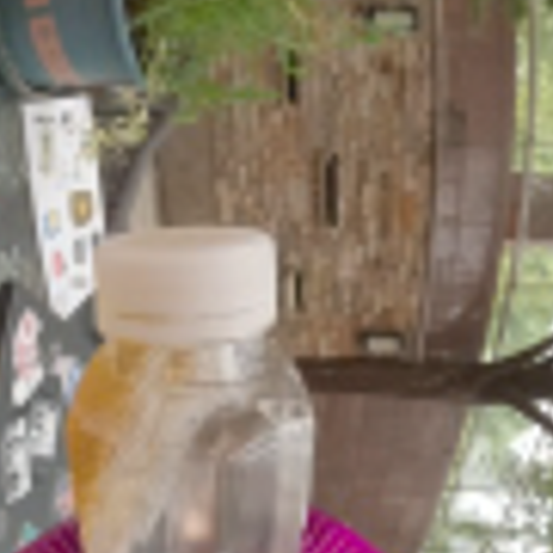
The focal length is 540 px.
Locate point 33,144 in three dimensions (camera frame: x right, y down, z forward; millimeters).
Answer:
(-210, -119, 429)

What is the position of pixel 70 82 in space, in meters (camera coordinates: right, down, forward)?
(-0.164, -0.161, 0.397)

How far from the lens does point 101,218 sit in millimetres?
590

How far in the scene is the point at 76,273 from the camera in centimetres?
52.7

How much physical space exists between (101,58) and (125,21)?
0.115 ft

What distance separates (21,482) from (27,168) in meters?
0.270

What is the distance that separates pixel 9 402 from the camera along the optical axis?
37.6 cm

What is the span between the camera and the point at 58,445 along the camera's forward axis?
458mm

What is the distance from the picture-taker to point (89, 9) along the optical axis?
0.331 m

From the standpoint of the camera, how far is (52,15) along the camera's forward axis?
0.336 metres

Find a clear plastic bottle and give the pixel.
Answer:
(187, 500)

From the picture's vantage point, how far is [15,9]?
1.104 feet

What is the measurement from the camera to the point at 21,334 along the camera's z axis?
1.305 ft
